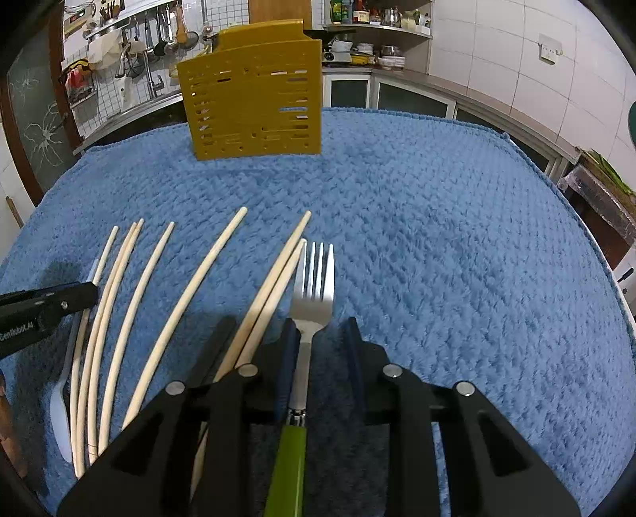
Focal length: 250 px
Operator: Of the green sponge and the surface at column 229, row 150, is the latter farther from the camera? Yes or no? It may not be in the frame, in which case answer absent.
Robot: absent
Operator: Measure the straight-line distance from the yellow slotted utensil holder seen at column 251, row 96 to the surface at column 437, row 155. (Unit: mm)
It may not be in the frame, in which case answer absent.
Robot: The distance is about 232 millimetres.
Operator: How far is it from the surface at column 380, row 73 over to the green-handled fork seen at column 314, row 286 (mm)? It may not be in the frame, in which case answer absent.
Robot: About 1352 millimetres apart.
